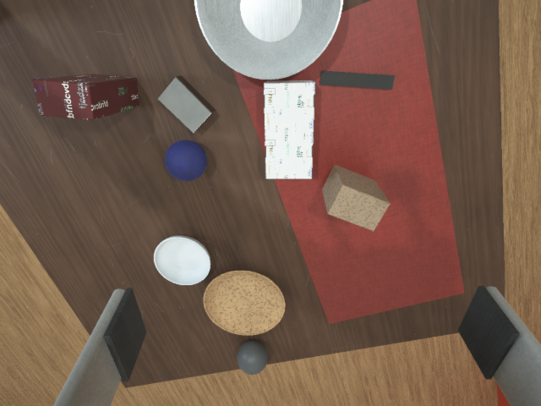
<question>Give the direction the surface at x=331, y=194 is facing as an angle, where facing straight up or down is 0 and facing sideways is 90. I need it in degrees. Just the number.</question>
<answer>90</answer>
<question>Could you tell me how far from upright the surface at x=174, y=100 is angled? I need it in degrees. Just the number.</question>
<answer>90</answer>
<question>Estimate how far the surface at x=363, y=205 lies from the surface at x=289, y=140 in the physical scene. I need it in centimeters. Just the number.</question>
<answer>12</answer>
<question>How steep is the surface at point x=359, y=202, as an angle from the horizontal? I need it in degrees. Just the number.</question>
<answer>0</answer>
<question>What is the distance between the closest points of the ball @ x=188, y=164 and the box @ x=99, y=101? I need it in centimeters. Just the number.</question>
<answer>7</answer>
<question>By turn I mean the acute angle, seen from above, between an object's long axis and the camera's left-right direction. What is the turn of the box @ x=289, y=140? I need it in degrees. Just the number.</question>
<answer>89</answer>
